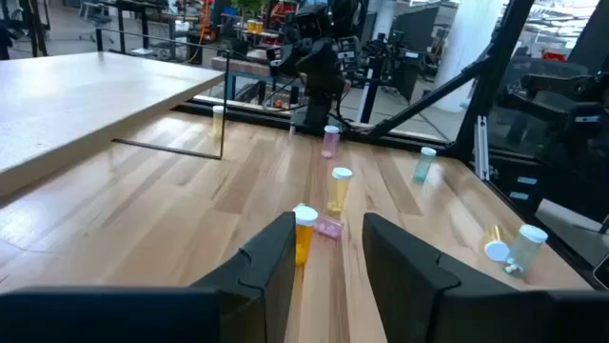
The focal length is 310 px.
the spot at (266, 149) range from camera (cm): 63
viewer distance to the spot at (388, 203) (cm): 50
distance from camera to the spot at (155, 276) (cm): 29
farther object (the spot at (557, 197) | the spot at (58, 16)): spot at (58, 16)
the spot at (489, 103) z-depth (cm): 71
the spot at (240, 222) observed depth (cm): 39
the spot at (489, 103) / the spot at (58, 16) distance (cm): 511
